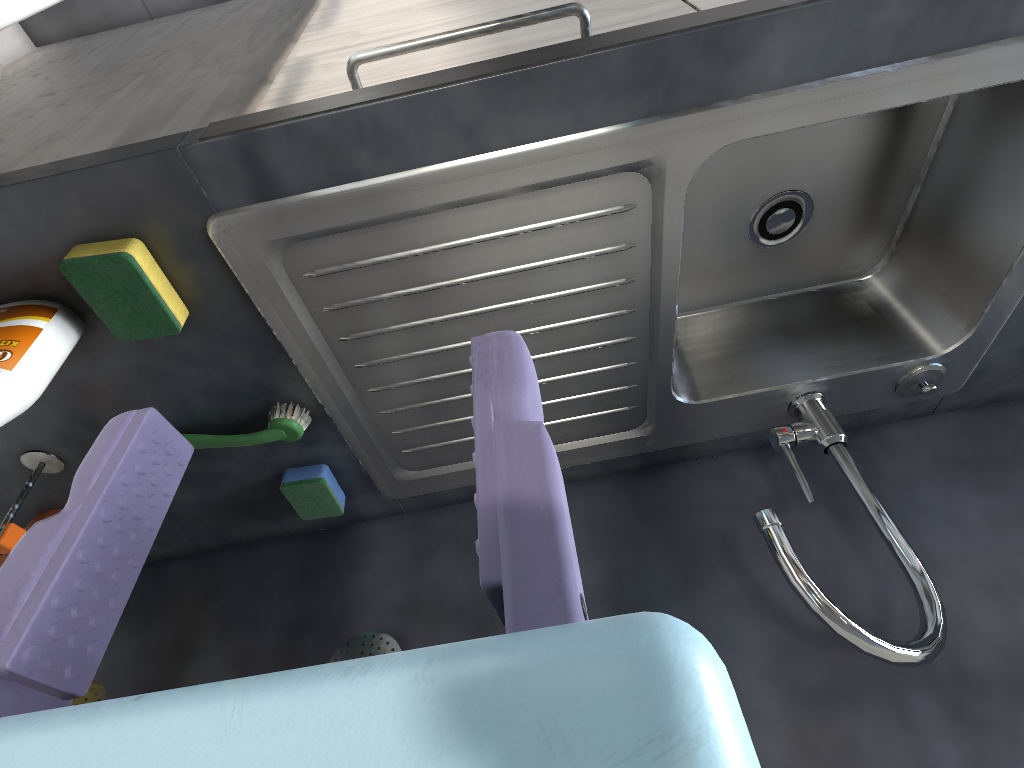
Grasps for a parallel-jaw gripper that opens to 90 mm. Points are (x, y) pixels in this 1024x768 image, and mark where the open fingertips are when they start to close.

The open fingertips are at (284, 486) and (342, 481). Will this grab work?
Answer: Yes

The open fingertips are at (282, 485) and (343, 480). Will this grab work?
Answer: Yes

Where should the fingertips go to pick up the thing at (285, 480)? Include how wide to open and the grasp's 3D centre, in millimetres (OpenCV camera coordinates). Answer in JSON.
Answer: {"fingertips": [[279, 479], [332, 467]], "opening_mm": 82, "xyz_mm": [-297, 129, 772]}

